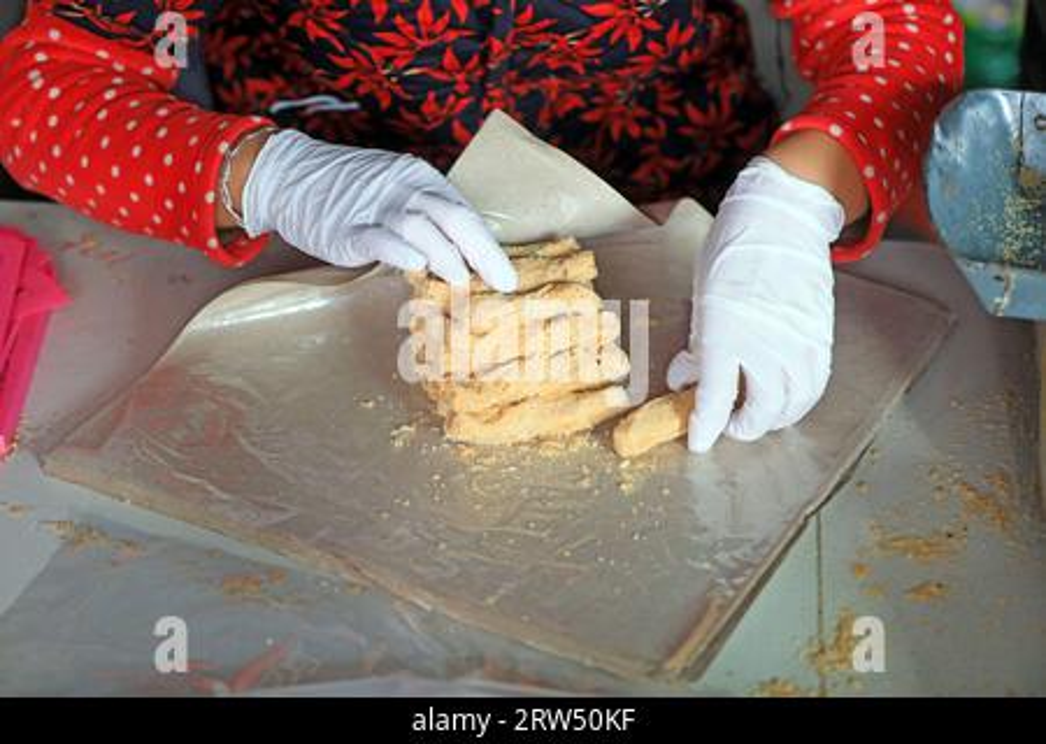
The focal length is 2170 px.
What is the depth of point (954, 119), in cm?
128.1
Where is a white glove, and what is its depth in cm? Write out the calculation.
Location: (761, 308)
Edges: (735, 438), (786, 173)
Size in the image = √((786 − 735)² + (438 − 173)²) = 270 px
Physical size ≈ 16.9 cm
Depth = focal length × physical size / size in the image = 2170 × 16.9 / 270 = 135.8 cm
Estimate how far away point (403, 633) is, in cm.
128.1
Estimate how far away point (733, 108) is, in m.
1.708
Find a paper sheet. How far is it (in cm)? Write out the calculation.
Location: (470, 514)
Edges: (80, 431), (847, 466)
Size in the image = √((847 − 80)² + (466 − 431)²) = 768 px
Physical size ≈ 48.5 cm
Depth = focal length × physical size / size in the image = 2170 × 48.5 / 768 = 137.0 cm
